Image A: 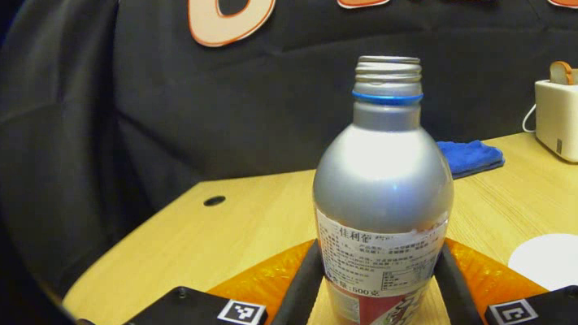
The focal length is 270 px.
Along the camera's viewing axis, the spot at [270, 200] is 51.2 centimeters out.
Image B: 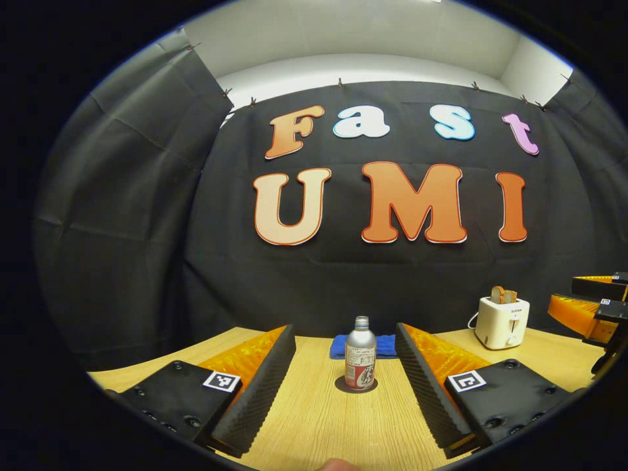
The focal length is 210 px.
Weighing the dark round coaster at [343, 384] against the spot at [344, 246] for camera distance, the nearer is the dark round coaster at [343, 384].
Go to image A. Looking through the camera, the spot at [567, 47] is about 27.9 centimeters away.
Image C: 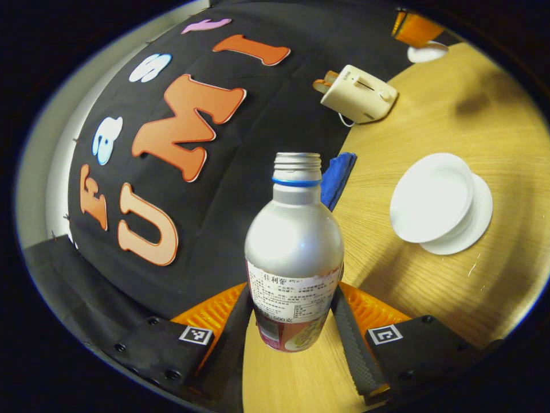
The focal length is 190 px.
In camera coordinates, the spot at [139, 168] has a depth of 48.9 centimeters.
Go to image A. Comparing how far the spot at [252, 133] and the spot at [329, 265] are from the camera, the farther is the spot at [252, 133].
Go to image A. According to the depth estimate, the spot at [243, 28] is 51.8 centimeters from the camera.
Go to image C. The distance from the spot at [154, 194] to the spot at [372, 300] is 63.5 centimeters.
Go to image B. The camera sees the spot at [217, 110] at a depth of 95.8 centimeters.
